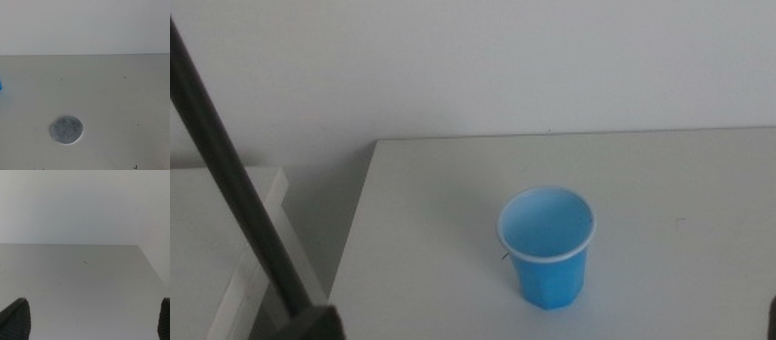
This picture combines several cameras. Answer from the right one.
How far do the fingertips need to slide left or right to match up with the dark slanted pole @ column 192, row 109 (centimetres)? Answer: Left: 21.0 cm
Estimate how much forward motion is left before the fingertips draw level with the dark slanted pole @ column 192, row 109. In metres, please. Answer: 0.297 m
